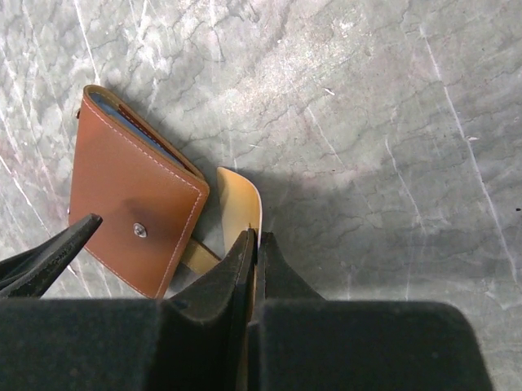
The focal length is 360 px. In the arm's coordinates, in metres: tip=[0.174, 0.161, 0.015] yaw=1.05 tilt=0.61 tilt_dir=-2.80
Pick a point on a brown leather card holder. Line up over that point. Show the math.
Brown leather card holder: pixel (140, 185)
Going straight down, the gripper lands at: (274, 223)
Offset right in the image ≈ -0.061 m
Offset up in the image ≈ 0.014 m
Image right, in the arm's axes = (cos(yaw), sin(yaw)) = (cos(1.05), sin(1.05)) = (0.498, 0.867)
Image up, in the arm's axes = (-sin(yaw), cos(yaw)) = (-0.867, 0.498)
Move = offset right * image right + offset up * image up = -0.061 * (0.498, 0.867) + 0.014 * (-0.867, 0.498) = (-0.043, -0.046) m
New position = tip + move = (0.174, 0.161) + (-0.043, -0.046) = (0.131, 0.115) m
Distance to move = sqrt((-0.043)^2 + (-0.046)^2) = 0.063 m
Lined up already (within 0.02 m)? 0.063 >= 0.02, so no
